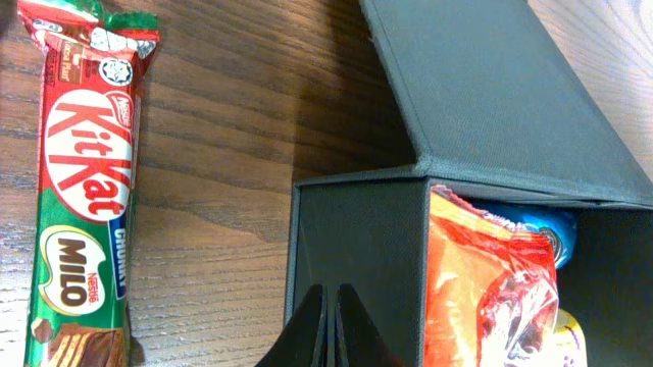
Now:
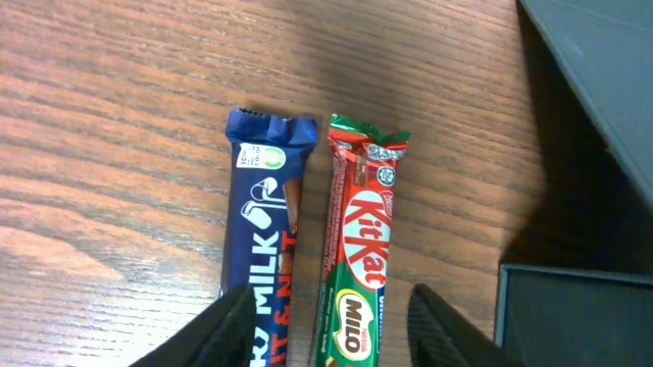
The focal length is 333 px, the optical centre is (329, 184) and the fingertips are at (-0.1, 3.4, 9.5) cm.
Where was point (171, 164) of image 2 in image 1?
out of view
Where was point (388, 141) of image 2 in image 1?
[120, 25]
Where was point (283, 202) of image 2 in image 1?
out of view
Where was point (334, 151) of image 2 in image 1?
[30, 33]
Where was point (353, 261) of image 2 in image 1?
[65, 187]
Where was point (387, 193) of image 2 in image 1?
[118, 94]
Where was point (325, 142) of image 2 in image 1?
[18, 19]
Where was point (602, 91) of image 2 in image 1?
out of view
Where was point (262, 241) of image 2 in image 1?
out of view
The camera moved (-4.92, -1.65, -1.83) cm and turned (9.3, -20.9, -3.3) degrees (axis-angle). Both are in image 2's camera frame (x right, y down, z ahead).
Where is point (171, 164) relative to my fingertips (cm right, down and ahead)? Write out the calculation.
Same point in image 1: out of view, so can't triangulate
Depth ≈ 14.9 cm
Right of the camera = (x − centre x) × depth ÷ focal length = (171 − 329) × 14.9 ÷ 333 = -7.1 cm
Down from the camera = (y − centre y) × depth ÷ focal length = (164 − 184) × 14.9 ÷ 333 = -0.9 cm
From the fingertips = (right, down, depth) − fingertips = (-7.1, -0.9, 14.9) − (-0.1, 3.4, 9.5) = (-7.0, -4.3, 5.4) cm
Is that point where the fingertips would close? no
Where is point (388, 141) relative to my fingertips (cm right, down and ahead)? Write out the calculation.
Same point in image 1: (120, 25)
Lens distortion: small
Corrected for the turn = (120, 25) rotated by (-9.3, 20.9, 3.3) degrees = (276, 97)
Shift in x = 276 − 388 = -112 px
Pixels from centre = 276 − 329 = -53 px
Depth = (focal length × move right − pixels from centre × move ahead) ÷ shift = (333 × (-4.92) − (-53) × (-1.83)) ÷ (-112) = (-1638.36 − 96.99) ÷ (-112) = -1735.35 ÷ (-112) = 15.5 cm
Right of the camera = (x − centre x) × depth ÷ focal length = (388 − 329) × 15.5 ÷ 333 = 2.7 cm
Down from the camera = (y − centre y) × depth ÷ focal length = (141 − 184) × 15.5 ÷ 333 = -2.0 cm
From the fingertips = (right, down, depth) − fingertips = (2.7, -2.0, 15.5) − (-0.1, 3.4, 9.5) = (2.8, -5.4, 6.0) cm
Is that point where the fingertips would close? no
